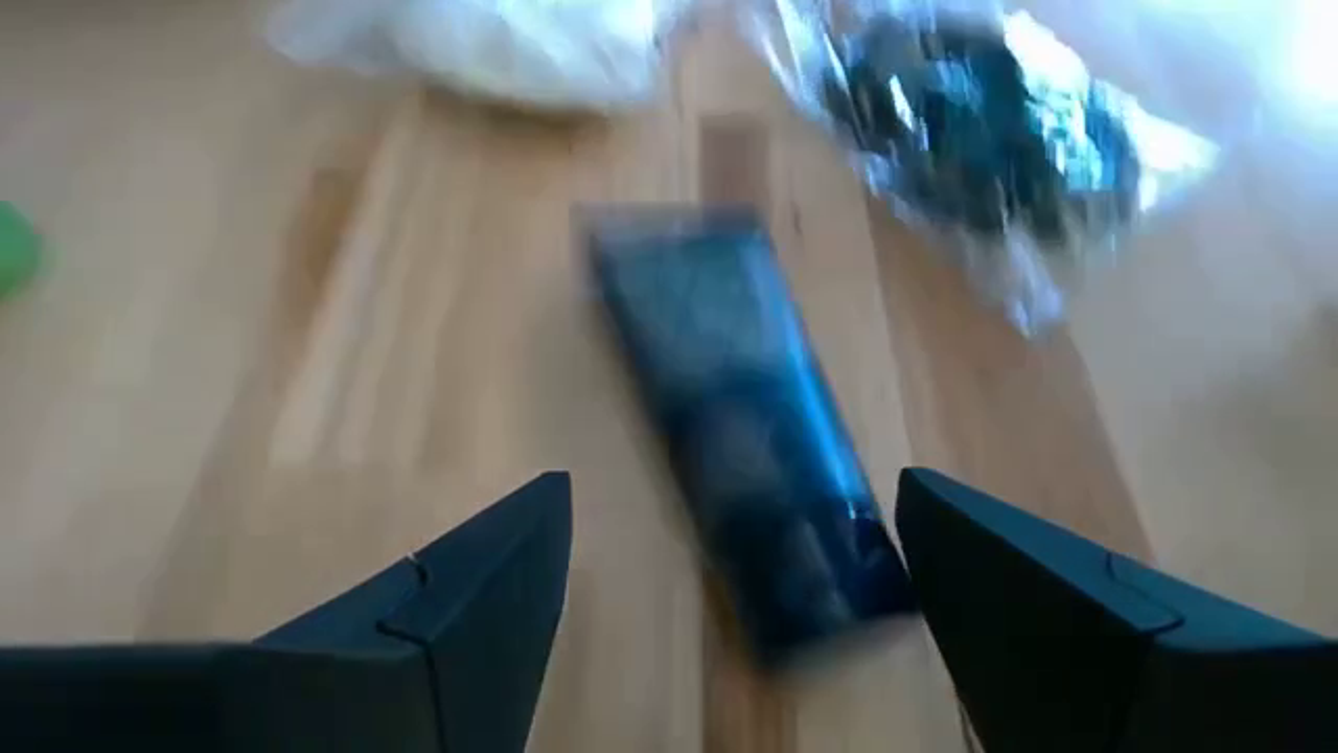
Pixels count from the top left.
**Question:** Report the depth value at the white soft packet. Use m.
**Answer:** around 0.178 metres

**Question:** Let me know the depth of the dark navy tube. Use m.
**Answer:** around 0.119 metres

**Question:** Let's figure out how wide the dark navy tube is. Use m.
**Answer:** around 0.033 metres

